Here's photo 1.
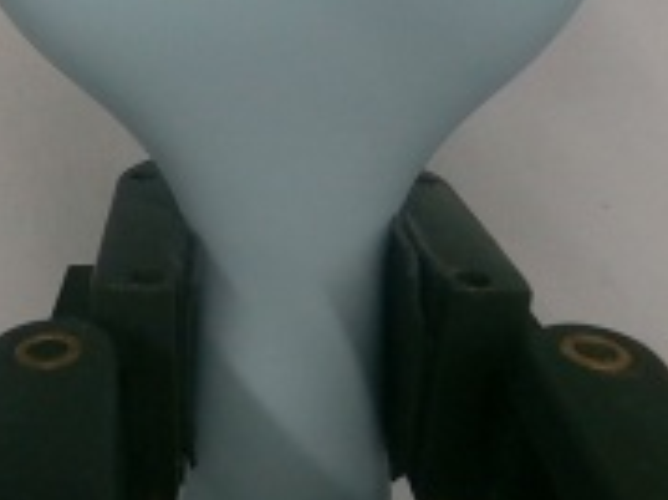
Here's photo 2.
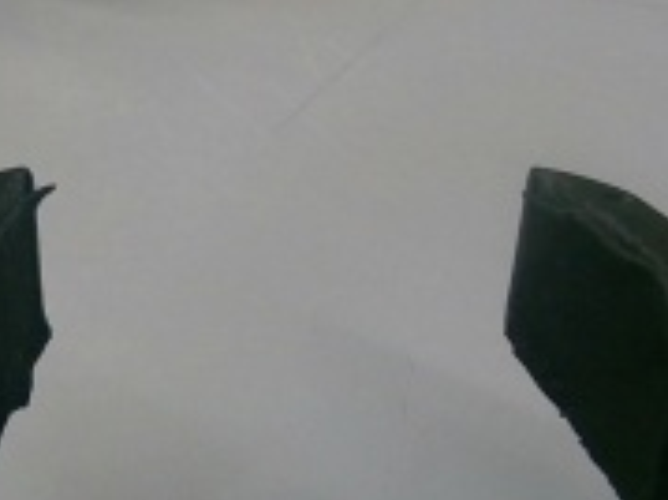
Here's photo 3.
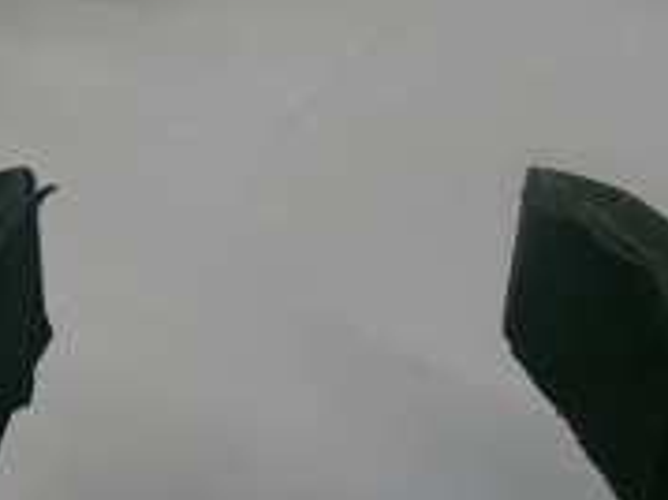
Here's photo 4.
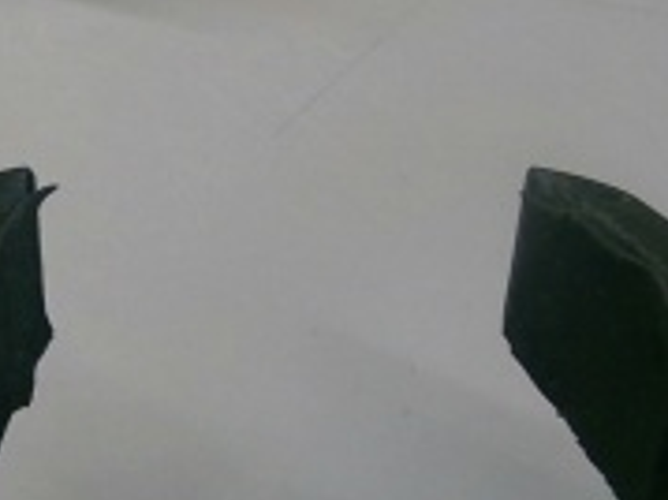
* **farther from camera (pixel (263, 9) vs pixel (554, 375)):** Pixel (263, 9)
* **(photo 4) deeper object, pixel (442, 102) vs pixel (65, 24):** Pixel (65, 24)
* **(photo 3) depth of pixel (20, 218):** 8.6 cm
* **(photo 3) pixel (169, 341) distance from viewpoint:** 17.7 cm
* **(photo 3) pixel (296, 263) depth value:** 19.7 cm
